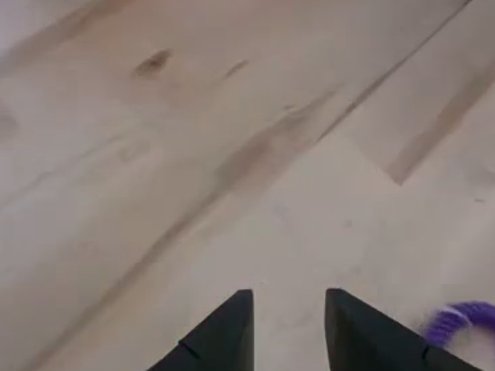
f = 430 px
Say whether the arm needs to shift left or right to align with the purple coil. My answer: right.
With 1 in more along my pointing direction, would I still be short of the purple coil? Answer yes or no. yes
In the robot's wrist image, does the tool tip move up or down to aim at the purple coil? The answer is down.
